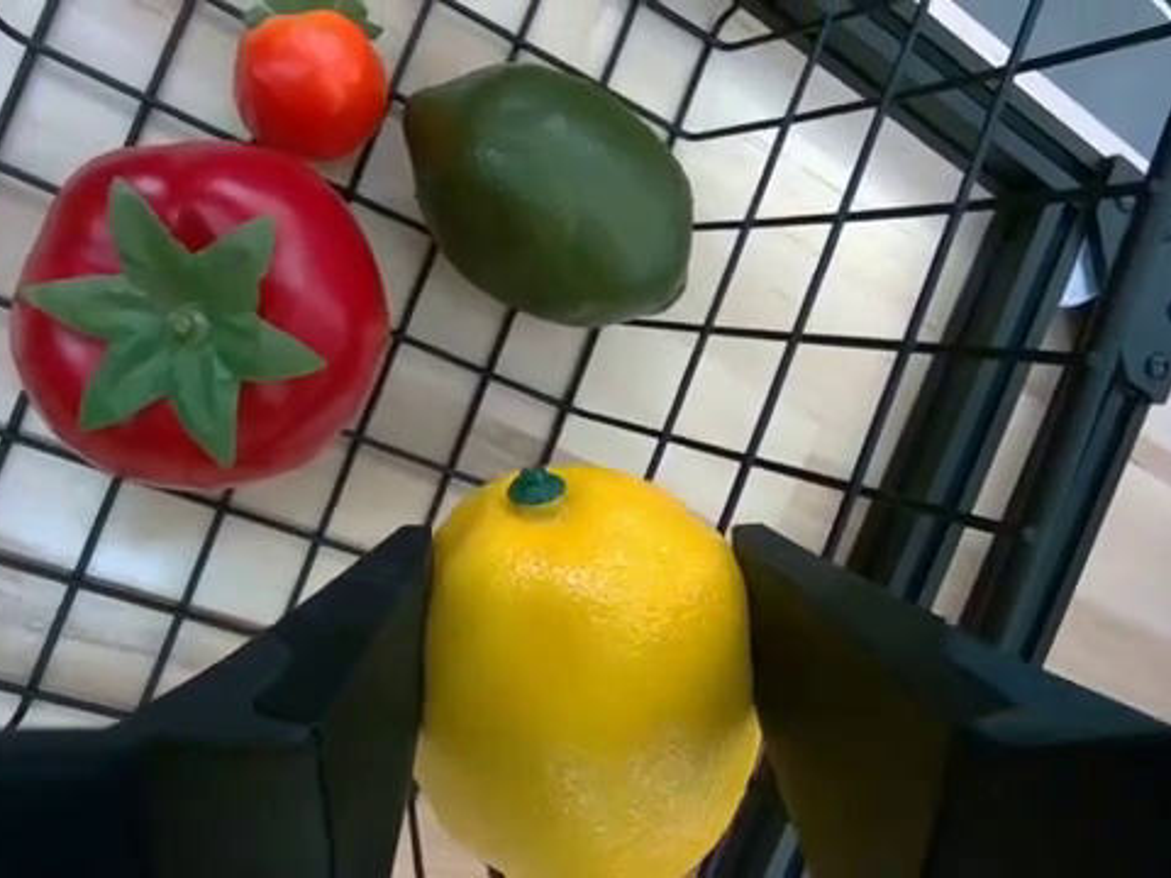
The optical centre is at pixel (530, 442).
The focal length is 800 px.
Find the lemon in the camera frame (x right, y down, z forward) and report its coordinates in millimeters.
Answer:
(7, 36, 88)
